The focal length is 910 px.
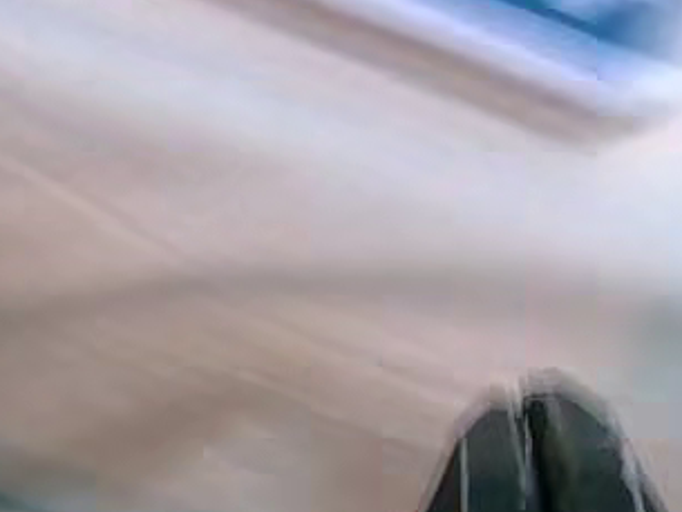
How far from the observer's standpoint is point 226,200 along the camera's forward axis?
21.4 centimetres

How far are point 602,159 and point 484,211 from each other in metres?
0.026

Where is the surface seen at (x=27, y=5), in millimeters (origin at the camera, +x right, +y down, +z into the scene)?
(-65, -52, 203)

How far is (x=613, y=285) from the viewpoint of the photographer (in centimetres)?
18.3

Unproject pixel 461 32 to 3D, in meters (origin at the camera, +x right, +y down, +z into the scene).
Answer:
(0.024, -0.044, 0.181)

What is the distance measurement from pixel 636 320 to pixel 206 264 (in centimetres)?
10.9

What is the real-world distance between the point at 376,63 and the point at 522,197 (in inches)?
1.56

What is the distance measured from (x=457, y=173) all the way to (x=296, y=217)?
0.140 feet

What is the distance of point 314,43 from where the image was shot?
0.189 metres

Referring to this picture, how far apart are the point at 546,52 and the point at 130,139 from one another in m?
0.094

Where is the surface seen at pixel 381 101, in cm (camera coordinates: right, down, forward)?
(0.8, -3.1, 18.5)

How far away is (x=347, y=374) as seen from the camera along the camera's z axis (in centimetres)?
25.2

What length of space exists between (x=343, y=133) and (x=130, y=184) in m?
0.061

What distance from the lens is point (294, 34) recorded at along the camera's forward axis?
0.623 feet

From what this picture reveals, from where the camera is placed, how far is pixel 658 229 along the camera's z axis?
0.175 meters

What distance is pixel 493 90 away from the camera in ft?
0.587

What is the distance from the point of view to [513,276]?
0.192 m

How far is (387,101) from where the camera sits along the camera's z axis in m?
0.185
